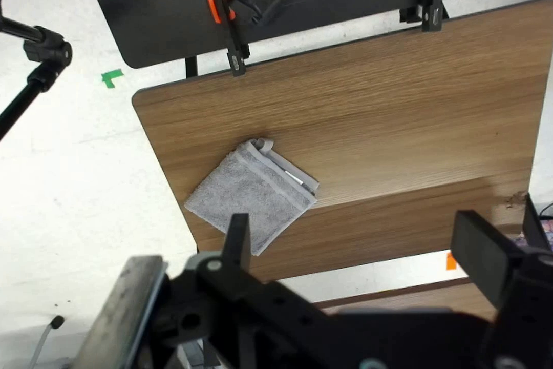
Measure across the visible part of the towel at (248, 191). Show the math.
Physical size: about 17.5 cm
Edge pixels: (219, 164), (286, 227)
Apparent size = sqrt((286 - 219)^2 + (227 - 164)^2) = 92 px
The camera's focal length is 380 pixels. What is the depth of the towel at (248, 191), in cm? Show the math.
Distance = focal length * physical size / apparent size = 380 * 17.5 / 92 = 72.3 cm
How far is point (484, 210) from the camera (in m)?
0.724
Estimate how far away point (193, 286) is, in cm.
11.1
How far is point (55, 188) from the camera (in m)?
1.491
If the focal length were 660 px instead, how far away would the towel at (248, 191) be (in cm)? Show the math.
Distance = focal length * physical size / apparent size = 660 * 17.5 / 92 = 125.5 cm
